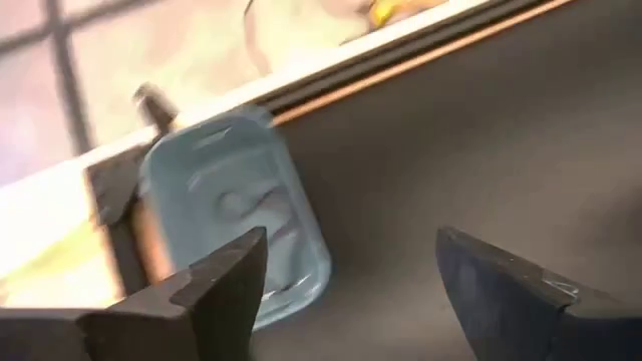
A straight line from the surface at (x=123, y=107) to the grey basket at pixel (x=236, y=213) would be 4.1 feet long.
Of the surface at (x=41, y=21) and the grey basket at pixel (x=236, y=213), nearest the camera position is the grey basket at pixel (x=236, y=213).
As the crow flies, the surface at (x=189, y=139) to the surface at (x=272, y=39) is 3.7 feet.
